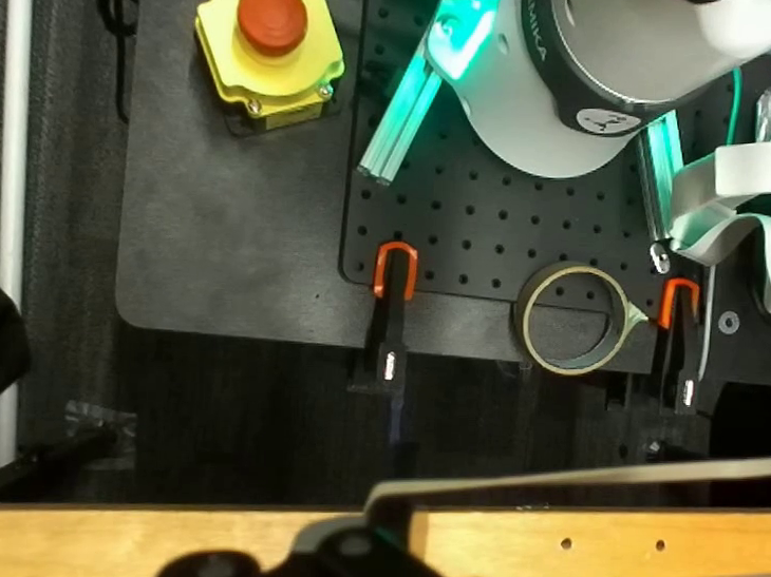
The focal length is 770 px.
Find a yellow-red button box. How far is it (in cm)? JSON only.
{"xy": [274, 61], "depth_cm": 48.6}
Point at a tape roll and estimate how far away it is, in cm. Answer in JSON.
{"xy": [540, 335], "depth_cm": 58.7}
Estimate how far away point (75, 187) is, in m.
1.229
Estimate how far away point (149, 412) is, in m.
1.286
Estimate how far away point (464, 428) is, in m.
1.435
